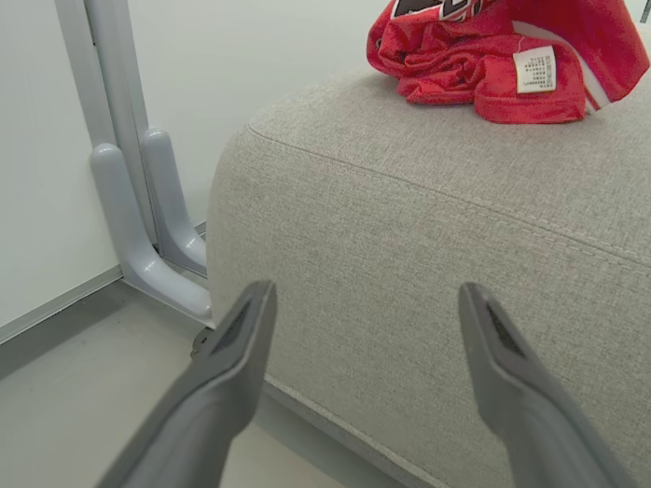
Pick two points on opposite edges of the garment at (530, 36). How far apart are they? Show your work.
True span ~ 17.8 cm
Edge pixels: (368, 36), (638, 36)
Span in the image = 638 - 368 = 270 px
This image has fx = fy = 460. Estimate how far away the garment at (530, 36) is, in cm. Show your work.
Depth = focal length * true span / span in the image = 460 * 17.8 / 270 = 30.3 cm
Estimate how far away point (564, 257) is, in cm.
24.0
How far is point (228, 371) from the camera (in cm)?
7.8
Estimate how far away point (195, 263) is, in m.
0.627
